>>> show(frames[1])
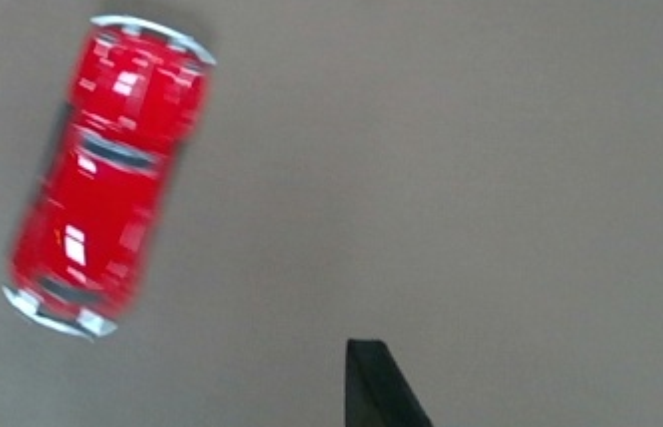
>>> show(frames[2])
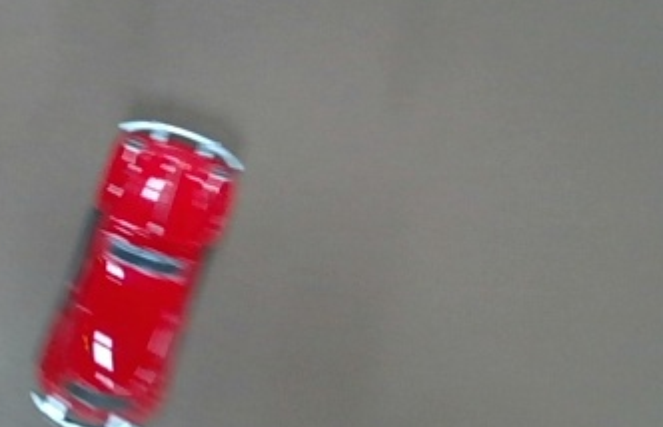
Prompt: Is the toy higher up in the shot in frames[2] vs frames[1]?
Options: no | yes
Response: no

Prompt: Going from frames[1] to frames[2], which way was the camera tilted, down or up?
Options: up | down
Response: up

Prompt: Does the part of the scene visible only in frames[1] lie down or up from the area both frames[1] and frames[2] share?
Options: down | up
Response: down

